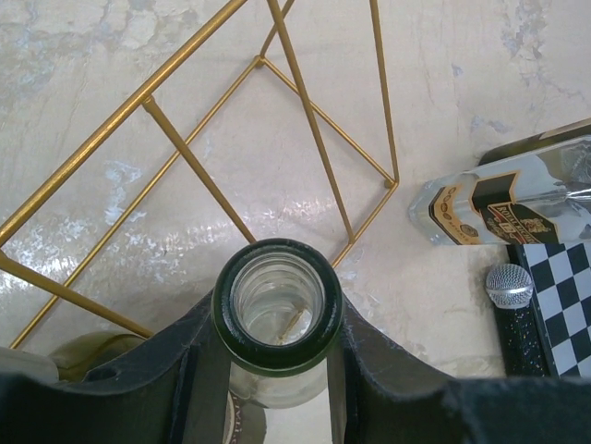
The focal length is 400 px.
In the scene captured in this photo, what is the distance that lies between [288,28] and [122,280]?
12.04 inches

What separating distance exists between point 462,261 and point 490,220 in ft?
0.451

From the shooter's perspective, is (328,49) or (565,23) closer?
(328,49)

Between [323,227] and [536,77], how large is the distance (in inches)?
15.69

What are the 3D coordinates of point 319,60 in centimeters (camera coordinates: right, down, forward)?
(2.7, -17.6, 43.5)

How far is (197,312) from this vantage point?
111 millimetres

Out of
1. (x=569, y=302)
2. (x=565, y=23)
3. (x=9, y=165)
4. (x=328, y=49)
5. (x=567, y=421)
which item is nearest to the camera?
(x=567, y=421)

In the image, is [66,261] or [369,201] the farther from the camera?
[369,201]

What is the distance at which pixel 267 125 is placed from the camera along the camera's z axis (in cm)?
40.7

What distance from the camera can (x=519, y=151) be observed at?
0.438 m

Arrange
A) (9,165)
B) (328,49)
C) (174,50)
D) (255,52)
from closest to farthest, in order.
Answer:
(9,165), (174,50), (255,52), (328,49)

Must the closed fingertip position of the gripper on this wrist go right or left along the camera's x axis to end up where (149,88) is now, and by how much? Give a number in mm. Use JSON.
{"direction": "left", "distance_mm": 56}

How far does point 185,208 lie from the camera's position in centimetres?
37.3

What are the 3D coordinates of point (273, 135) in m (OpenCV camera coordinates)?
(-0.022, -0.089, 0.409)

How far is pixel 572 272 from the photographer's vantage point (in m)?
0.516

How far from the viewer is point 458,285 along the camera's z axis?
0.475 metres

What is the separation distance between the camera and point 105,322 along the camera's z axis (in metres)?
0.341

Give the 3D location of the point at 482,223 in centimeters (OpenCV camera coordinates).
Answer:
(17.4, 0.1, 36.5)

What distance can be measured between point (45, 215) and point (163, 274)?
0.108 metres

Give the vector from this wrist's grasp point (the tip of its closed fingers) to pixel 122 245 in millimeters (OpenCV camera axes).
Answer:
(-147, -5, 203)

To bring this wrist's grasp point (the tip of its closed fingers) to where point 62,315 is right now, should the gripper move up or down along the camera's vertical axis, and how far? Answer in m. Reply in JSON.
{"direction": "down", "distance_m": 0.053}

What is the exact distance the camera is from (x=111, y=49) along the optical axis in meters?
0.361

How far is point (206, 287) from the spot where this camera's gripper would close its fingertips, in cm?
24.1

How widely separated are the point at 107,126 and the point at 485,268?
1.526ft

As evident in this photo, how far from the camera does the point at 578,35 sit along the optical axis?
591 millimetres

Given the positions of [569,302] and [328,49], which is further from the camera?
[569,302]

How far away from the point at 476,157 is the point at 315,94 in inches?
8.99
